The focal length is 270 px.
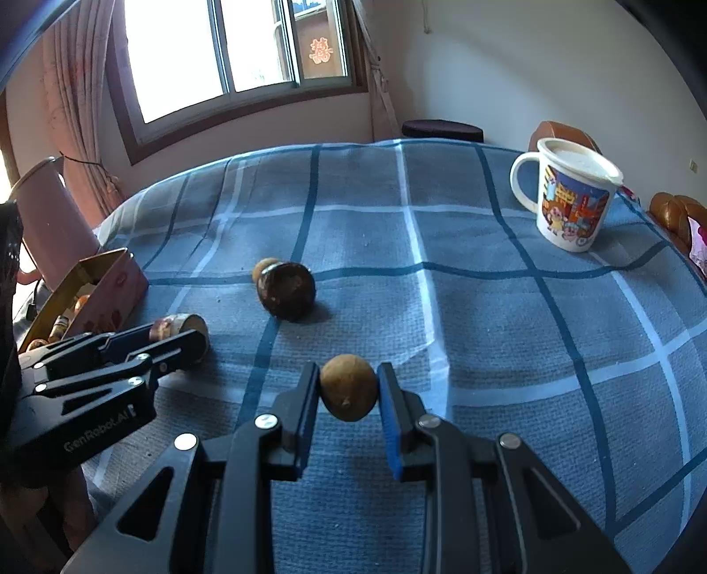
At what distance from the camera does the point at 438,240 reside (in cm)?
22.4

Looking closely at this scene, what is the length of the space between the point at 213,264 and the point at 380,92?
231.6 centimetres

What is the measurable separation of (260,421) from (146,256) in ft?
1.099

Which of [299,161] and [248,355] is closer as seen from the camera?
[248,355]

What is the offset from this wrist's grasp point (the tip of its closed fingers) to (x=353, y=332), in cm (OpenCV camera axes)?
(0.4, -1.8, 3.9)

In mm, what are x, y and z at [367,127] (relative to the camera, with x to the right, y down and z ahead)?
(191, -1491, 1953)

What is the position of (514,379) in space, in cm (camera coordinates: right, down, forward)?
(9.7, 4.5, 12.9)

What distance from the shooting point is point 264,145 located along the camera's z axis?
51.34 inches

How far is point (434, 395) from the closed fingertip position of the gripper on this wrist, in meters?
0.046

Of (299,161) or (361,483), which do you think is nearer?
(361,483)

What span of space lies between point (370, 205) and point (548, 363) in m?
0.228

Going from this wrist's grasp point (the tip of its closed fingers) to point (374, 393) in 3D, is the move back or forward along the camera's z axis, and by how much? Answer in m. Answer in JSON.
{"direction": "back", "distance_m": 0.022}

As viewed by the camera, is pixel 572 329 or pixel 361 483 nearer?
pixel 361 483

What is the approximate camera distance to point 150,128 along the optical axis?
78.6 cm

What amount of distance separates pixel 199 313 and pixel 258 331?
0.062m

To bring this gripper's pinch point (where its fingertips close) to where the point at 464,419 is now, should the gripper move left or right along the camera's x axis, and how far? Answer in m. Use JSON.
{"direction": "right", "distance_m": 0.058}

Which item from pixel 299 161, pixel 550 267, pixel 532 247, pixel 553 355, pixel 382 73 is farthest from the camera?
pixel 382 73

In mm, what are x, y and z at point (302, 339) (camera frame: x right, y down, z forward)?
(-27, 24, 170)

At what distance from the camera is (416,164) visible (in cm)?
27.9

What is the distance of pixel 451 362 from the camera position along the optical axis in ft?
0.444

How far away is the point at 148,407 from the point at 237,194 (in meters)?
0.300

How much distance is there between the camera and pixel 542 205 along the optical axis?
0.690 ft

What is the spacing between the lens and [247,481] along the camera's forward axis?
0.053 metres

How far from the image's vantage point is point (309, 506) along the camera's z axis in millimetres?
99

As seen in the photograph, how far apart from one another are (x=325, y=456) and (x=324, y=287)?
120mm

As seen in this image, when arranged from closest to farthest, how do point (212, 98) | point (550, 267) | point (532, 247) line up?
point (550, 267)
point (532, 247)
point (212, 98)

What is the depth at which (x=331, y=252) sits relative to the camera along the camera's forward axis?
0.749 ft
